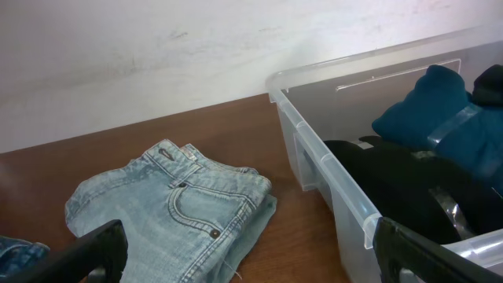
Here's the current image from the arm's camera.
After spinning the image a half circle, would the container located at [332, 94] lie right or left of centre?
Left.
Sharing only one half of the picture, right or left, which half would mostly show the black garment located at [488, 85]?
Right.
